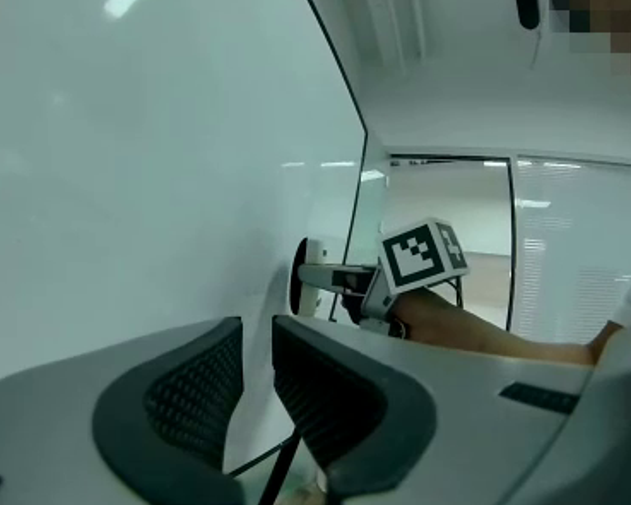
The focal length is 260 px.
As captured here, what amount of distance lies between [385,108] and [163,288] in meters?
2.481

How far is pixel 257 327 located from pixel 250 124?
0.943 feet

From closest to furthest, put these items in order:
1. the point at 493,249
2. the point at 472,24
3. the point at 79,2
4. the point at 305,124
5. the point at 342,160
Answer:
the point at 79,2 → the point at 305,124 → the point at 342,160 → the point at 472,24 → the point at 493,249

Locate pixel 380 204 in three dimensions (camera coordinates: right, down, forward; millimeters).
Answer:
(467, -329, 1840)

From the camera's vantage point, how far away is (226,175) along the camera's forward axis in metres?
0.265

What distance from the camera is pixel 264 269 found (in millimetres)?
369

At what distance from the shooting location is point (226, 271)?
29.6 cm

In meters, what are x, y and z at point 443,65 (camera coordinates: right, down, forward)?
(1.322, -1.674, 2.020)

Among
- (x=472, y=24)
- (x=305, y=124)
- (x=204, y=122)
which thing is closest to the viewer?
(x=204, y=122)

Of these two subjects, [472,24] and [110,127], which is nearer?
[110,127]

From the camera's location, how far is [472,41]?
1850 mm

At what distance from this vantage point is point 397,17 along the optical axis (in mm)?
1748

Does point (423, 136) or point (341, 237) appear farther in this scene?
point (423, 136)

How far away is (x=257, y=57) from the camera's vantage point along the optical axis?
0.883 ft

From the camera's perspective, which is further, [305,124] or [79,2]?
[305,124]

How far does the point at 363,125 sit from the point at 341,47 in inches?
64.49

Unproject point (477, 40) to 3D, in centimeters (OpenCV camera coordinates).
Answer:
(166.9, -185.1, 181.8)

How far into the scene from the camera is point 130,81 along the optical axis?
140mm

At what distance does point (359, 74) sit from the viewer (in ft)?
7.409

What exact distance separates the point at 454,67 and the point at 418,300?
2715 millimetres

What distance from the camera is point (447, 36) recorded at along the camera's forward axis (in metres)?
1.874

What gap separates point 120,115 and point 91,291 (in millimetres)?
143

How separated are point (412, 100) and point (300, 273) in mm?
2391
